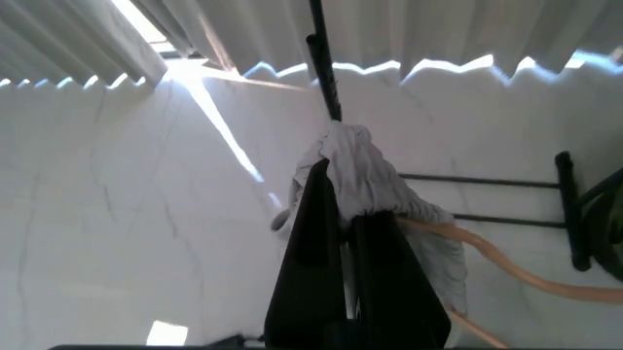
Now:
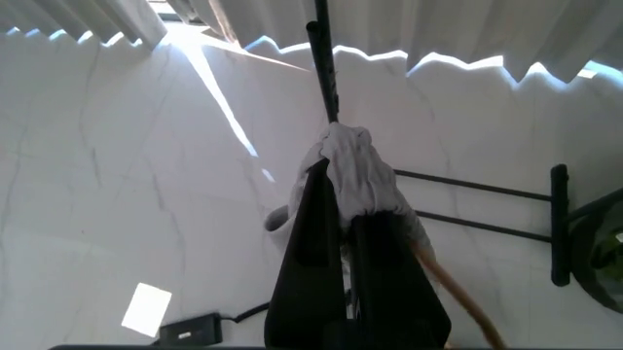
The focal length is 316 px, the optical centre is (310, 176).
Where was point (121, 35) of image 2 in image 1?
[125, 76]
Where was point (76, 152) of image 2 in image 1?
[88, 190]
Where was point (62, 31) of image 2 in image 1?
[69, 79]
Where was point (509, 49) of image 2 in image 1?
[497, 47]
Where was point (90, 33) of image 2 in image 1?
[95, 78]
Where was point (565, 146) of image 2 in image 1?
[564, 133]
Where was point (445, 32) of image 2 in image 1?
[433, 39]
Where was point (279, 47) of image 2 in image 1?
[276, 71]
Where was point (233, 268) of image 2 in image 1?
[252, 288]
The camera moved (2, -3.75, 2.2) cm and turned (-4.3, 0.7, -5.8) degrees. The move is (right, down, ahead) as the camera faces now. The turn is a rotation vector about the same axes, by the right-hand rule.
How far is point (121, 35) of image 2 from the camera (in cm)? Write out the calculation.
Match in image 1: (125, 76)
Lens distortion: small
With the camera's turn undone = (125, 76) rotated by (4.3, -0.7, 5.8) degrees = (127, 29)
Shift in x = 127 - 121 = 6 px, too small to triangulate
Depth ≈ 170.8 cm
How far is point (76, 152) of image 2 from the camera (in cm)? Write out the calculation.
Match in image 1: (88, 190)
Lens distortion: small
With the camera's turn undone = (88, 190) rotated by (4.3, -0.7, 5.8) degrees = (83, 143)
Shift in y = 143 - 152 = -9 px, too small to triangulate
Depth ≈ 146.9 cm
